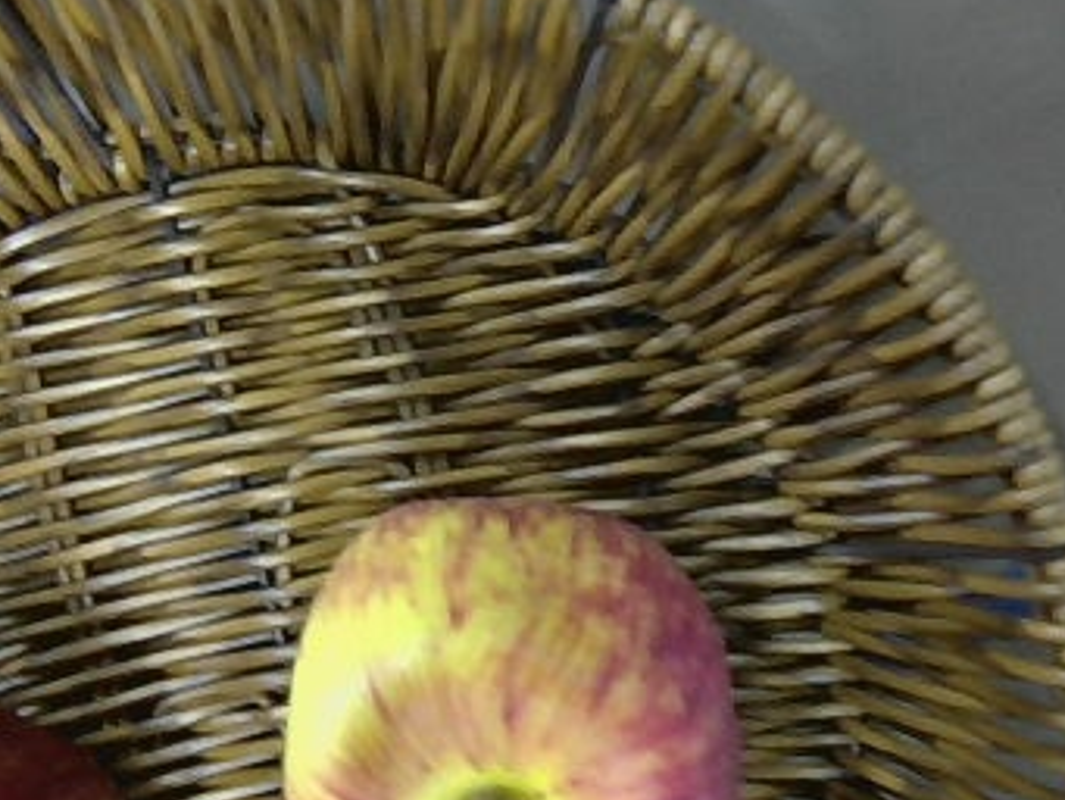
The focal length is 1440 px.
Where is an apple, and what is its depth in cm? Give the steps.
Position in the image: (510, 726)
Opposite edges: (285, 776), (738, 776)
Size in pixels = 738 − 285 = 453 px
Actual size ≈ 5.7 cm
Depth = focal length × actual size ÷ size in pixels = 1440 × 5.7 ÷ 453 = 18.1 cm
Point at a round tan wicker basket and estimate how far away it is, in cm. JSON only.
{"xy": [135, 232], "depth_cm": 23.1}
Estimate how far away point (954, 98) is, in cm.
22.9
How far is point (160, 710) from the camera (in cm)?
24.0
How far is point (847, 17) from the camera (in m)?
0.228
